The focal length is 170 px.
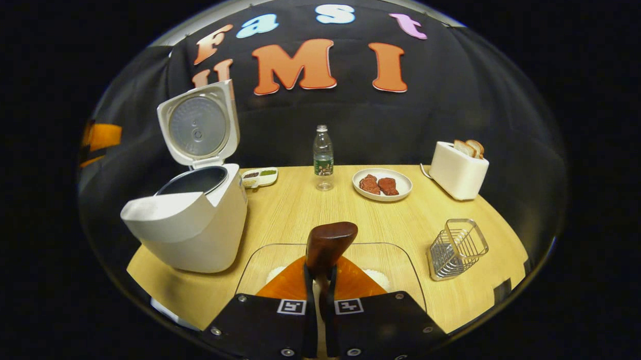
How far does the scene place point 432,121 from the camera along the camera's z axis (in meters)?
0.61

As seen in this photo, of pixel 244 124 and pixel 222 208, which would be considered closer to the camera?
pixel 222 208

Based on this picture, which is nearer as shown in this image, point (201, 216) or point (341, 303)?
point (341, 303)

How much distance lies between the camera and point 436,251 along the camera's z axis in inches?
8.71

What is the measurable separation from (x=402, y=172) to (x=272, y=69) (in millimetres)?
758

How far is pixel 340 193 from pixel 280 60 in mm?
674

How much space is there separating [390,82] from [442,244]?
2.290 ft

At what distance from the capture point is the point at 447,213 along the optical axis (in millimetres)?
361

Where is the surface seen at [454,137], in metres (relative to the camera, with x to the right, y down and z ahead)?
(0.708, -0.259, 0.633)

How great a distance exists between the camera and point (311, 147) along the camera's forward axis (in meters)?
0.74

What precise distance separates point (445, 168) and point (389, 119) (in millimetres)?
341

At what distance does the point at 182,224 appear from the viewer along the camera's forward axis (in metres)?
0.15

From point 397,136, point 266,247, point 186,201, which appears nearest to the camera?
point 186,201

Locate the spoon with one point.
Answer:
(328, 243)

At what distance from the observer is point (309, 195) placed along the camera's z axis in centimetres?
52.4

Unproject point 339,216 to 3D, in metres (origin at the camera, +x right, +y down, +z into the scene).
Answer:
(0.048, 0.107, 0.412)

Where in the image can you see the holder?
[457, 248]

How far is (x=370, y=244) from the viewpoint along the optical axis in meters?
0.31

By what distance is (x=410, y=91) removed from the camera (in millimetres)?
555
